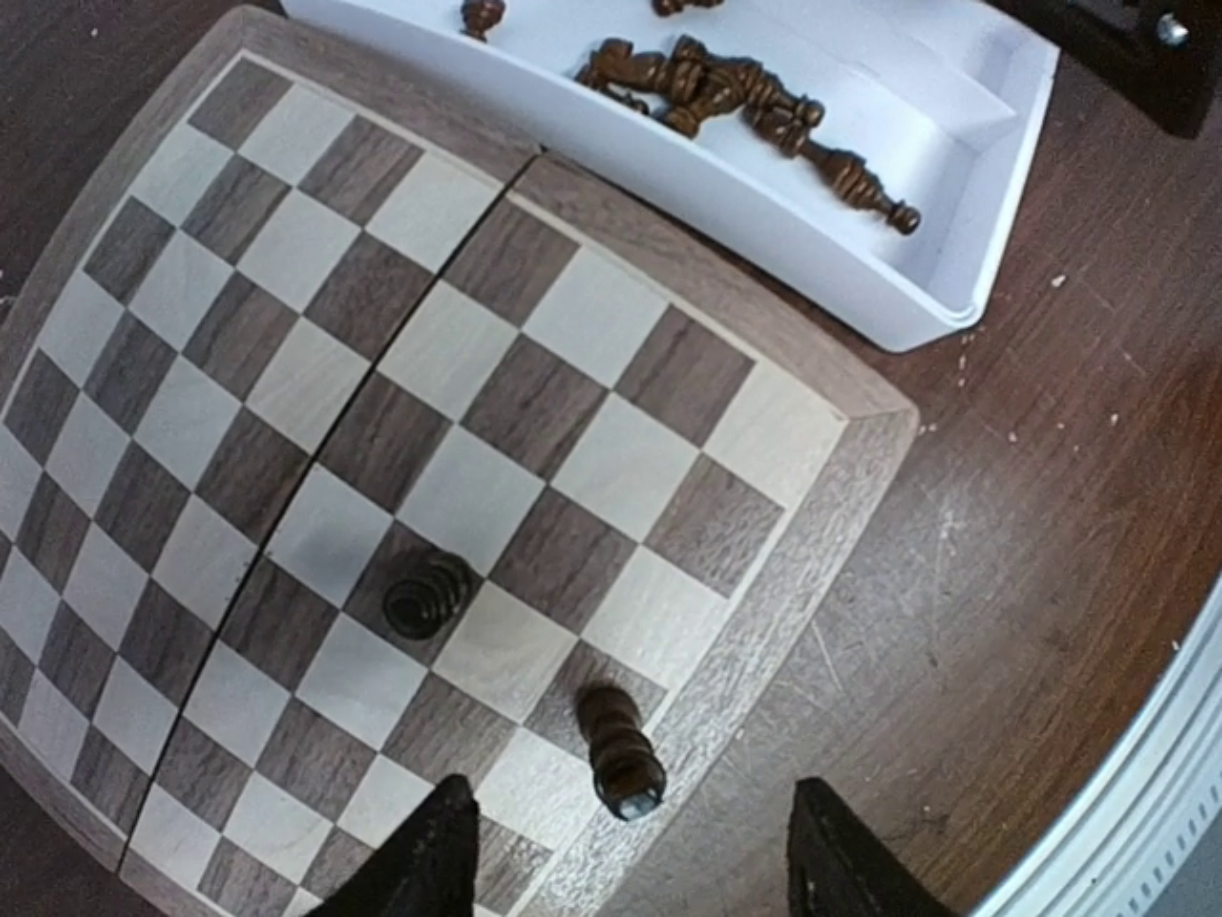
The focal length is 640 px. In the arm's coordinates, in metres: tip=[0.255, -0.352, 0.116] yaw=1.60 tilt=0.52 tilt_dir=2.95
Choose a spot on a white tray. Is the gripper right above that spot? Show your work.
White tray: pixel (936, 86)
Where the gripper would land: (610, 725)
Error right in the picture ≈ 0.126 m
Error up in the picture ≈ 0.212 m
Picture right, in the arm's axes = (cos(yaw), sin(yaw)) = (cos(1.60), sin(1.60)) = (-0.029, 1.000)
Picture up, in the arm's axes = (-sin(yaw), cos(yaw)) = (-1.000, -0.029)
Move = error right × picture right + error up × picture up = 0.126 × (-0.029, 1.000) + 0.212 × (-1.000, -0.029) = (-0.216, 0.120) m
Target = tip + move = (0.255, -0.352) + (-0.216, 0.120) = (0.039, -0.232) m
Distance to move = √((-0.216)² + 0.120²) = 0.247 m
Lined up (within 0.02 m)? 0.247 ≥ 0.02, so no
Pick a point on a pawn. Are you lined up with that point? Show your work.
Pawn: pixel (434, 591)
Where the gripper would land: (610, 725)
Error right in the picture ≈ -0.037 m
Error up in the picture ≈ 0.032 m
Picture right, in the arm's axes = (cos(yaw), sin(yaw)) = (cos(1.60), sin(1.60)) = (-0.029, 1.000)
Picture up, in the arm's axes = (-sin(yaw), cos(yaw)) = (-1.000, -0.029)
Move = error right × picture right + error up × picture up = -0.037 × (-0.029, 1.000) + 0.032 × (-1.000, -0.029) = (-0.031, -0.038) m
Target = tip + move = (0.255, -0.352) + (-0.031, -0.038) = (0.224, -0.390) m
Distance to move = √((-0.031)² + (-0.038)²) = 0.049 m
Lined up (within 0.02 m)? 0.049 ≥ 0.02, so no
